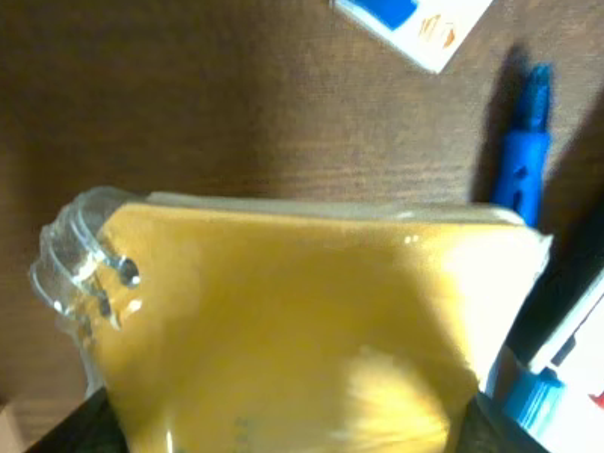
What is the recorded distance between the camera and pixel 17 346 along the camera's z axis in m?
0.160

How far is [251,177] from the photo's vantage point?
0.458ft

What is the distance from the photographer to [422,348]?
81mm

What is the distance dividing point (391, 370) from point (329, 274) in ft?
0.067

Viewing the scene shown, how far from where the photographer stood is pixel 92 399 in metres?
0.082

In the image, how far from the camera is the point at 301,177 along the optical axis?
0.140 meters

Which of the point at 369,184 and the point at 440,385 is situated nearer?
the point at 440,385

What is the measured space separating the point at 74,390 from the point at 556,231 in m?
0.165

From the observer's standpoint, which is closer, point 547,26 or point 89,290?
point 89,290

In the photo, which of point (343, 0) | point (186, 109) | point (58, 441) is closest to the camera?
point (58, 441)

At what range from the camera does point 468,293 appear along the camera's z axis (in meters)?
0.079

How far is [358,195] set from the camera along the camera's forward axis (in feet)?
0.466

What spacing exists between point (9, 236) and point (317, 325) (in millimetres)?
112

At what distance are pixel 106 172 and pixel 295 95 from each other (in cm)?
5.8

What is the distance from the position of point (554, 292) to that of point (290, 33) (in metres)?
0.104

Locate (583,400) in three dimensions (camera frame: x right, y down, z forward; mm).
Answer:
(98, 60, 170)

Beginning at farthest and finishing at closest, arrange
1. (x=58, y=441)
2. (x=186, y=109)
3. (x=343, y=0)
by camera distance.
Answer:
(x=186, y=109)
(x=343, y=0)
(x=58, y=441)

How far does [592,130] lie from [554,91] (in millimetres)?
16

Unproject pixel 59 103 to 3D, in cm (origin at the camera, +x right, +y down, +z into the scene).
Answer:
(-6.6, -3.3, 13.1)

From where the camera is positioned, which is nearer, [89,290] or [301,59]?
[89,290]

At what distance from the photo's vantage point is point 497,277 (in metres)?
0.079

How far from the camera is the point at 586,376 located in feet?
0.476

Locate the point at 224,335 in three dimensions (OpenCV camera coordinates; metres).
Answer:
(-0.013, 0.018, 0.081)
